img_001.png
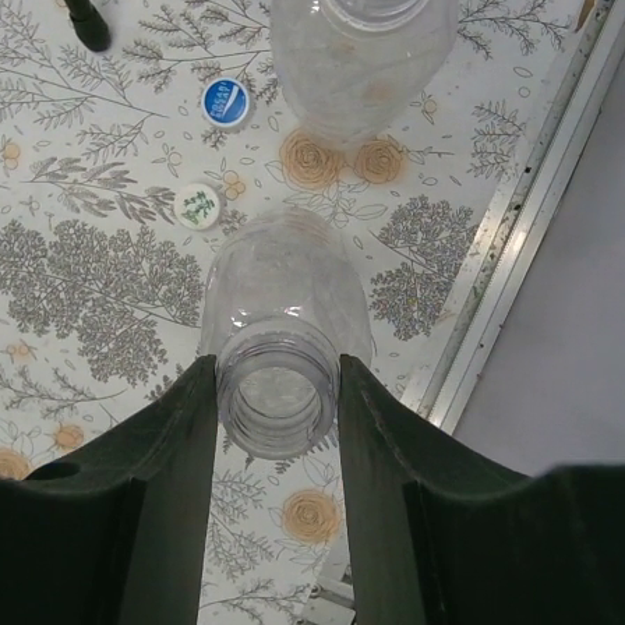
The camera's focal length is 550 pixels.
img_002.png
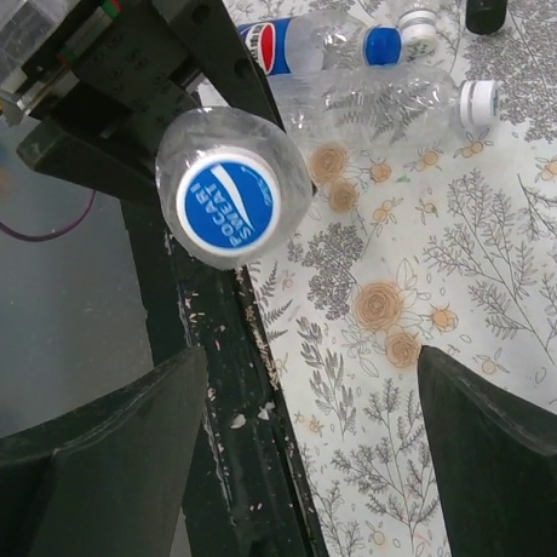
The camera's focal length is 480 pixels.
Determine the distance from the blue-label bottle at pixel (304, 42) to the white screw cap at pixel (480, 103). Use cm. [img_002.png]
The 3D distance between the blue-label bottle at pixel (304, 42) and the white screw cap at pixel (480, 103) comes to 17 cm.
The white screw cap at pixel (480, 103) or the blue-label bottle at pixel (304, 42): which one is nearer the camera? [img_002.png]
Out of the white screw cap at pixel (480, 103) and the blue-label bottle at pixel (304, 42), closest to the camera is the white screw cap.
